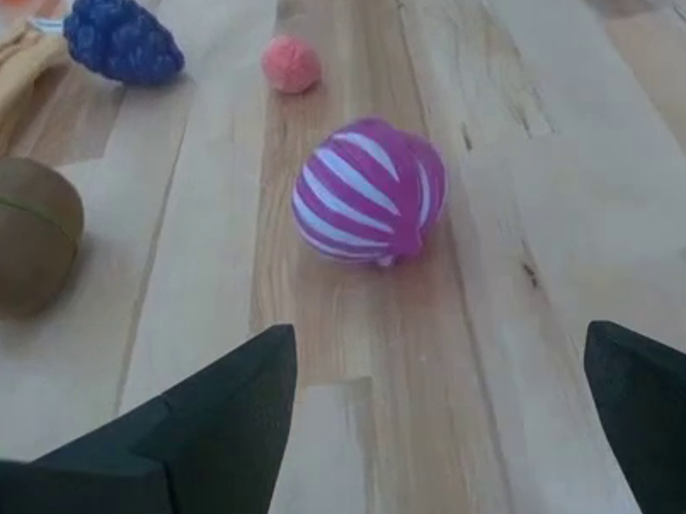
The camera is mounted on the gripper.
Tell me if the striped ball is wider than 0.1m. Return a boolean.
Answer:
false
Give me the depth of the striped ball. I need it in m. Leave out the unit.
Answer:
0.174
